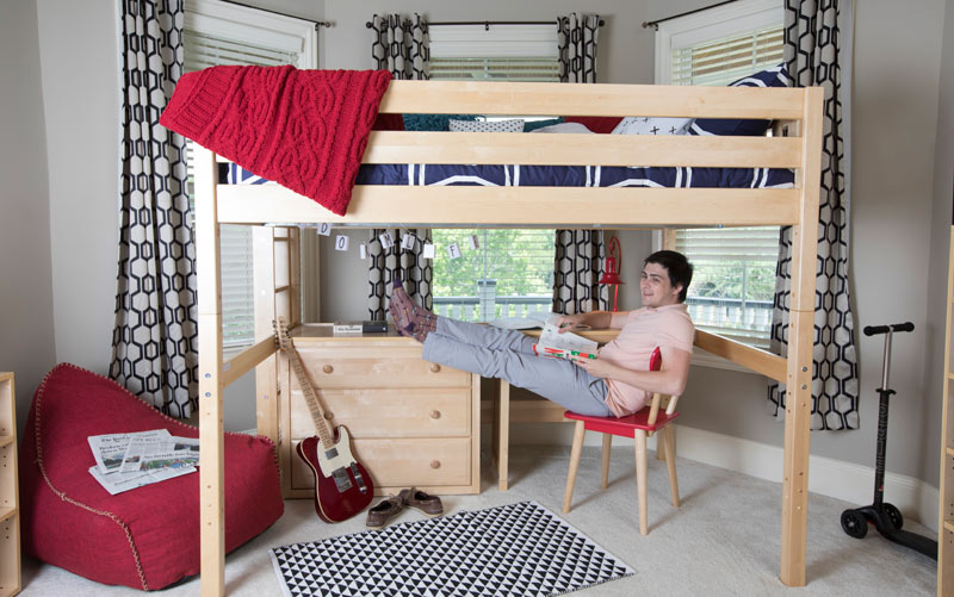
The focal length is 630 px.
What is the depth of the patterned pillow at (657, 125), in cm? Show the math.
Edges: (616, 126), (689, 126)
True size across the line of sight ≈ 27.4 cm
Size in the image = 689 - 616 = 73 px
Distance = focal length × true size / size in the image = 630 × 27.4 / 73 = 236.5 cm
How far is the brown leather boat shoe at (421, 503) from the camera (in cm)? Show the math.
Edges: (398, 494), (444, 508)
True size across the line of sight ≈ 20.4 cm
Size in the image = √((444 - 398)² + (508 - 494)²) = 48 px
Distance = focal length × true size / size in the image = 630 × 20.4 / 48 = 267.8 cm
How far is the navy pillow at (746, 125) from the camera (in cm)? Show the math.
Edges: (690, 122), (790, 83)
True size across the line of sight ≈ 37.1 cm
Size in the image = √((790 - 690)² + (122 - 83)²) = 107 px
Distance = focal length × true size / size in the image = 630 × 37.1 / 107 = 218.4 cm
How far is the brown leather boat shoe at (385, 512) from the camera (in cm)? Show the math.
Edges: (365, 525), (403, 500)
True size across the line of sight ≈ 18.4 cm
Size in the image = √((403 - 365)² + (525 - 500)²) = 45 px
Distance = focal length × true size / size in the image = 630 × 18.4 / 45 = 257.6 cm
